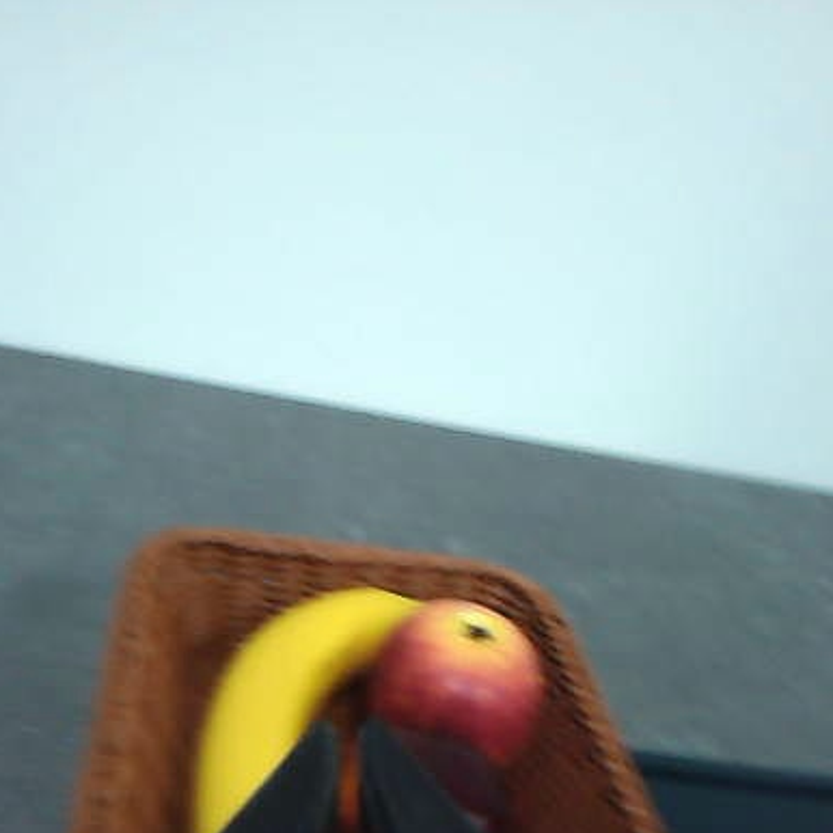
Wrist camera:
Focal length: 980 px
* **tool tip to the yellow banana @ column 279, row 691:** 250 millimetres
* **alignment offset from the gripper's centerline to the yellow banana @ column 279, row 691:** left 27 millimetres and down 121 millimetres
